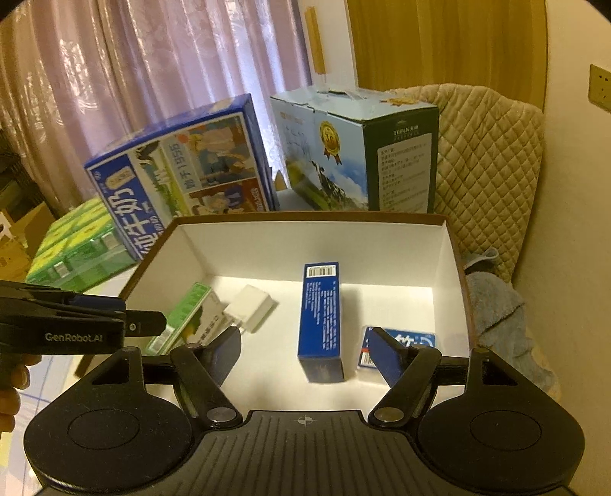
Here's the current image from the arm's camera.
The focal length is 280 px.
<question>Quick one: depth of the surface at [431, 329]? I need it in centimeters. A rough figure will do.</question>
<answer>31 cm</answer>
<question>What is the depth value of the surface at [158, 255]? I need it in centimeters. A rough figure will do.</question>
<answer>33 cm</answer>
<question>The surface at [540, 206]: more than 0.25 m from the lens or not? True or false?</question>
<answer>True</answer>
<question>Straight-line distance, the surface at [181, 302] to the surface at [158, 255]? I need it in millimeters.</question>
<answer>68 mm</answer>
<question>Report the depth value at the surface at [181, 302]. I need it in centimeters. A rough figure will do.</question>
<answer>33 cm</answer>
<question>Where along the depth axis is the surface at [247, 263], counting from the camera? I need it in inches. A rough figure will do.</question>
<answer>15 in</answer>
